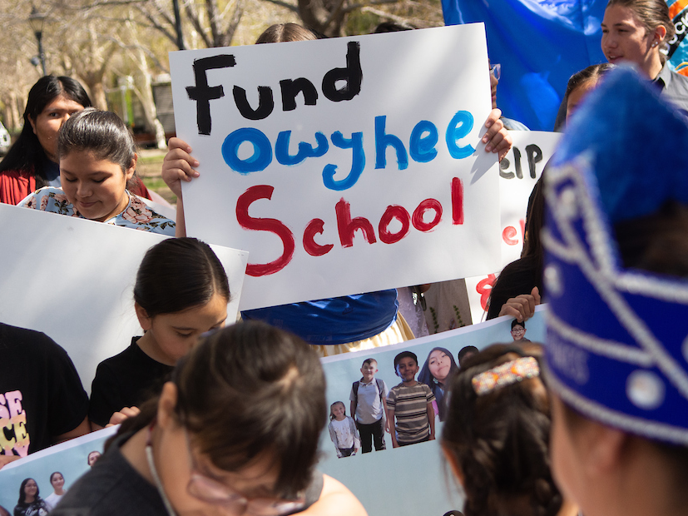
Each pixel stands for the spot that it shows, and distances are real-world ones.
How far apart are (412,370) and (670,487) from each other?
1603 millimetres

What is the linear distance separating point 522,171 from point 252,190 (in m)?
1.45

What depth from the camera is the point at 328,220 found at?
110 inches

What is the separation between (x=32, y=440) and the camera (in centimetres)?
214

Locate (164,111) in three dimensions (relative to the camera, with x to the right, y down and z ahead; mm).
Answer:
(-7745, -6284, 34636)

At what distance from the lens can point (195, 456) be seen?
1325 mm

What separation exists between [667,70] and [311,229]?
83.5 inches

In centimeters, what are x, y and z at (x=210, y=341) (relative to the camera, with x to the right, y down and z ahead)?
(-24, 15, 141)

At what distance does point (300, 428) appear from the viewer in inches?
53.6

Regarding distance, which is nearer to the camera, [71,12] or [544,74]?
[544,74]

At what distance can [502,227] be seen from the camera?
3593 millimetres

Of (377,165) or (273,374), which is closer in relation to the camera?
(273,374)

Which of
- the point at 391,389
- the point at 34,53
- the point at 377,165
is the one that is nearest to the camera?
the point at 391,389

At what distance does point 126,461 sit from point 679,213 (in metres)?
1.03

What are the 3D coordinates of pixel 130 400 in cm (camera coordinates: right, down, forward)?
(-61, 41, 227)

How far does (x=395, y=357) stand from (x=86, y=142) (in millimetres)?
1422

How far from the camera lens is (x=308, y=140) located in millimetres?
2767

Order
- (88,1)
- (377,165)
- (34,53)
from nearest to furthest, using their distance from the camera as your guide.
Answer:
(377,165) < (88,1) < (34,53)

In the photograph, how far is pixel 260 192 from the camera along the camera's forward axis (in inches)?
107

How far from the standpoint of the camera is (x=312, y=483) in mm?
1564

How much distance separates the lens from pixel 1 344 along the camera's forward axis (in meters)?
2.18

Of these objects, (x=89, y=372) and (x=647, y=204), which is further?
(x=89, y=372)

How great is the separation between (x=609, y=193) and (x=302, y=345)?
78cm
